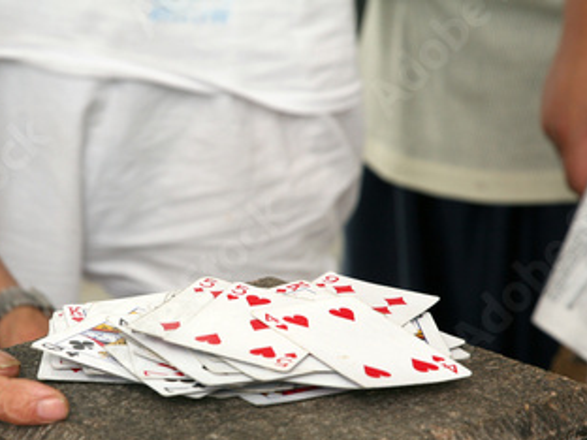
[request] How far does the camera sit from the pile of playing cards, in inches? Number only.
[reply] 29.4
[request] depth from camera for the playing card at (360, 343)
(in inches) Number only.
[reply] 29.8
[request] How far is the pile of playing cards at (256, 341) located from the playing card at (360, 343), in inches? Number only.
[reply] 1.9
[request] Please report the distance between the lens and the wristwatch. (in inches) Number only.
[reply] 40.8
